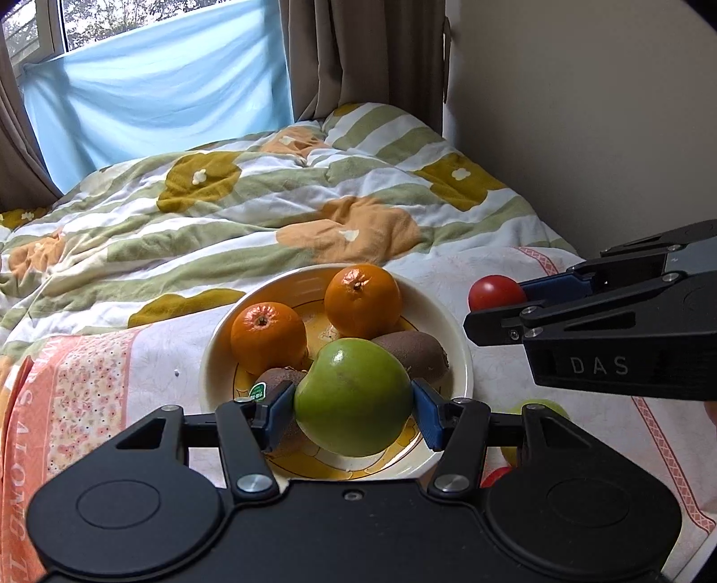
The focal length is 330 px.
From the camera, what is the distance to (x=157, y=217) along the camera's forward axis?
73.5cm

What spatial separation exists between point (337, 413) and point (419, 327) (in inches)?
6.77

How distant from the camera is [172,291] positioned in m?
0.587

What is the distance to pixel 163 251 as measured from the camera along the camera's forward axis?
2.139ft

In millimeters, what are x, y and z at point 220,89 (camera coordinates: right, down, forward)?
(-542, -900, 1060)

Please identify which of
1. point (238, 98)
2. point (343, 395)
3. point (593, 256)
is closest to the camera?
point (343, 395)

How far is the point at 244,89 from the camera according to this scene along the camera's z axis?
1.097 metres

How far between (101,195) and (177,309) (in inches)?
28.07

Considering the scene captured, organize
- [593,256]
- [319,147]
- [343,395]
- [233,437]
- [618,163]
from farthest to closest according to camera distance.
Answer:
[319,147] > [593,256] > [618,163] > [343,395] > [233,437]

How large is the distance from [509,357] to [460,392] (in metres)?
0.081

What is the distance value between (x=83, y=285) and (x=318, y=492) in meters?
0.840

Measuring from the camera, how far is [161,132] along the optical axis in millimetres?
1081

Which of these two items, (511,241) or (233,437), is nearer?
(233,437)

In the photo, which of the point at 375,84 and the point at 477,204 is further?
the point at 375,84

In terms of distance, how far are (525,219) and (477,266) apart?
382 millimetres

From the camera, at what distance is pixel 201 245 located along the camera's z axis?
670 millimetres

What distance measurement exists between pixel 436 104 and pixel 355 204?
81.0cm

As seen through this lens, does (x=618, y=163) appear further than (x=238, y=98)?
No

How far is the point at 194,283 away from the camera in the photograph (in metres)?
0.591

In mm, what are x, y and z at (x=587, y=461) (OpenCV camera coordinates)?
(55, 36, 59)

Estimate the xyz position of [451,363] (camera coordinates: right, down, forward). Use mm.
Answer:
(73, 39, 243)

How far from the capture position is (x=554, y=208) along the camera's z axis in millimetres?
834

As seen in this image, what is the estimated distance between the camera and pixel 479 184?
0.740 meters
